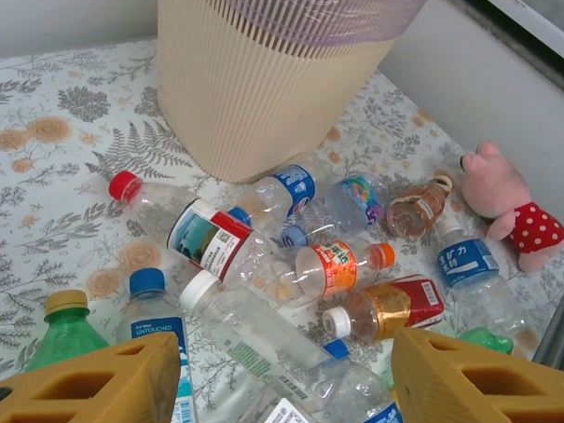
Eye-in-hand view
Distance of the plastic bottles at (x=292, y=266) from the lens? Somewhere near 38.9 centimeters.
Tell me the distance from the camera to the point at (x=198, y=259). 34.8 centimeters, roughly.
From where the camera sits, does the point at (x=150, y=281) lie nearer than the table at (x=50, y=146)? Reply YES or NO. YES
Range to the point at (x=20, y=40)? Depth: 49.3 centimeters.
Is the point at (x=14, y=311) nearer than 23 centimeters to the camera or not? Reply YES or NO. NO
Find out if the point at (x=453, y=40) is farther than 35 centimeters from the camera
Reply YES or NO. YES
How far is the plastic bottles at (x=292, y=266) located from the table at (x=50, y=146)? Estimated: 30.2 centimeters.
Depth to the point at (x=25, y=85), please. I'd say 44.0 centimeters.
